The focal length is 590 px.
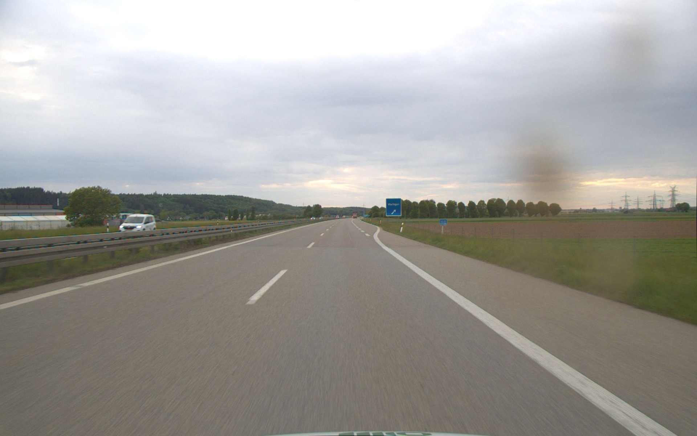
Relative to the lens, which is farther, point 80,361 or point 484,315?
point 484,315

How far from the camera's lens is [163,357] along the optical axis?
6318 mm

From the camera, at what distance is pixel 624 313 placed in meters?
9.56

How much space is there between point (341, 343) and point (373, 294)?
4.56 metres

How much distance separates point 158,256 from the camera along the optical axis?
20810mm

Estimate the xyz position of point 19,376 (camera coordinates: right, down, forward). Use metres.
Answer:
(-3.16, 1.46, 5.54)

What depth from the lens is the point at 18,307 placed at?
9.54 m

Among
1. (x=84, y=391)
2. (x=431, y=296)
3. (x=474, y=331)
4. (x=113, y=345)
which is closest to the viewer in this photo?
(x=84, y=391)

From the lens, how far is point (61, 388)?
5.16 m

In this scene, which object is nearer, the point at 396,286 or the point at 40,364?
the point at 40,364

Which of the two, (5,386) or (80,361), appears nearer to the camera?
(5,386)

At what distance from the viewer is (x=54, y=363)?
236 inches

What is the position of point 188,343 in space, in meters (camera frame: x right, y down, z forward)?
(-1.95, 1.45, 6.92)

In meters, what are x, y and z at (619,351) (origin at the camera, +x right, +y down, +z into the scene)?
(3.07, 1.51, 6.79)

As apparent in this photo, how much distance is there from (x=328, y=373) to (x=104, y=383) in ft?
6.75

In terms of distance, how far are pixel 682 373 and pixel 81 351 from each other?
6.38 meters

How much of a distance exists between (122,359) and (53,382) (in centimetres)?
90

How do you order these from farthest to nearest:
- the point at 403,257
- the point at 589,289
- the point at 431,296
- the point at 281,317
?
the point at 403,257 > the point at 589,289 > the point at 431,296 > the point at 281,317

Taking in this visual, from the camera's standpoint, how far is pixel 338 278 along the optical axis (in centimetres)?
1453

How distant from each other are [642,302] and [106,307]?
9.28m

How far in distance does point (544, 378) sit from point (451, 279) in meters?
8.73

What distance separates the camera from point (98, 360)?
618cm

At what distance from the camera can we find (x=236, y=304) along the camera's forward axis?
394 inches
